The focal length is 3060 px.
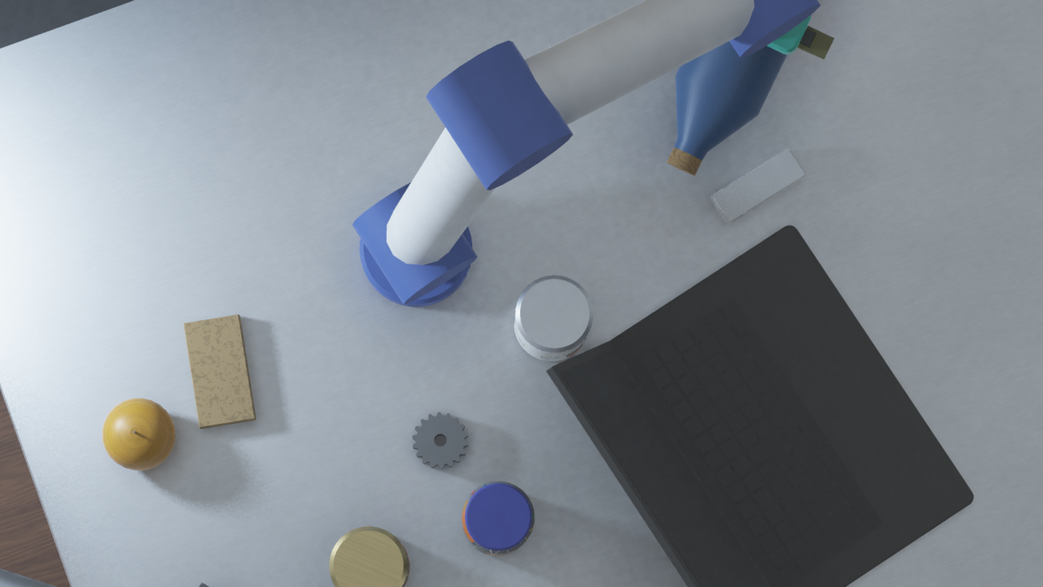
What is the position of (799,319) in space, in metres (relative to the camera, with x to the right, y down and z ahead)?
(0.272, 0.026, 3.000)

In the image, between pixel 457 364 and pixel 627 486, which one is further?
pixel 457 364

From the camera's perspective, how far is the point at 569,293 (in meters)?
2.900

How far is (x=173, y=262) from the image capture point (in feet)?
9.868

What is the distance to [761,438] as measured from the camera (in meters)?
2.987

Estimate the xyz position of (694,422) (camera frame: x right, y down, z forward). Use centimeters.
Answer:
(16.9, 12.6, 298.7)

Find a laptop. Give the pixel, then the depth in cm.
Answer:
(763, 429), 298.8 cm

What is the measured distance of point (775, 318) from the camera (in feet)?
9.842

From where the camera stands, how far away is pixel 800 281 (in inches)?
118.27

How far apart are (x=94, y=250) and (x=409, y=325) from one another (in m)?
0.318

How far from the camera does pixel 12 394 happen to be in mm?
2992

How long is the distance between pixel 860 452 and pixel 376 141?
1.856 ft

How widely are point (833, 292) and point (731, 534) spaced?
25.9cm

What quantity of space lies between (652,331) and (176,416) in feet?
1.550

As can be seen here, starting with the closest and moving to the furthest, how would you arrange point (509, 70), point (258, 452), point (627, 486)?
point (509, 70), point (627, 486), point (258, 452)

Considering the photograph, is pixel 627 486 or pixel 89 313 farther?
pixel 89 313

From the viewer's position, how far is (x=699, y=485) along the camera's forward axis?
9.732 feet

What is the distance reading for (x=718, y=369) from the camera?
299.3cm

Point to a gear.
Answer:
(434, 430)
